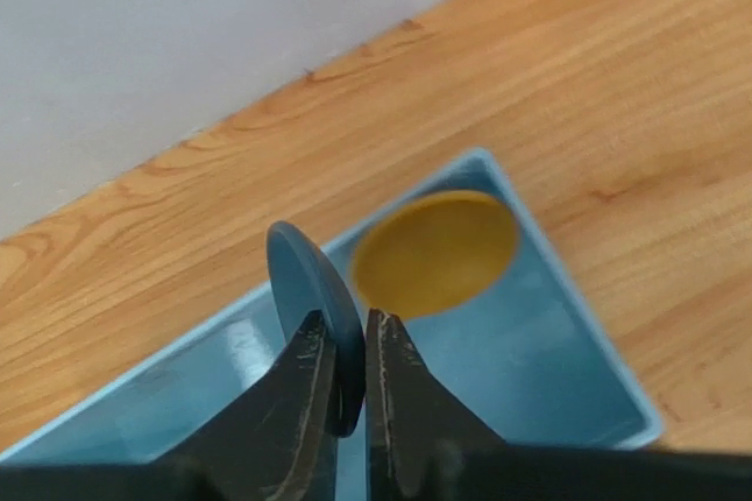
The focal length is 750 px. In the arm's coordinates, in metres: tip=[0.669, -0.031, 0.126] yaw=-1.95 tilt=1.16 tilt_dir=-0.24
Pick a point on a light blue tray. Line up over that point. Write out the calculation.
Light blue tray: at (515, 348)
Spot straight below the gripper: (448, 378)
Error right in the picture ≈ 0.022 m
Error up in the picture ≈ 0.008 m
Picture right, in the arm's axes = (cos(yaw), sin(yaw)) = (cos(-1.95), sin(-1.95)) = (-0.370, -0.929)
Picture up, in the arm's axes = (-sin(yaw), cos(yaw)) = (0.929, -0.370)
Move = error right × picture right + error up × picture up = 0.022 × (-0.370, -0.929) + 0.008 × (0.929, -0.370) = (-0.001, -0.023) m
Goal = tip + move = (0.669, -0.031) + (-0.001, -0.023) = (0.668, -0.054) m
Length of the move = √((-0.001)² + (-0.023)²) = 0.023 m
Already lined up (within 0.02 m)? 0.023 ≥ 0.02, so no
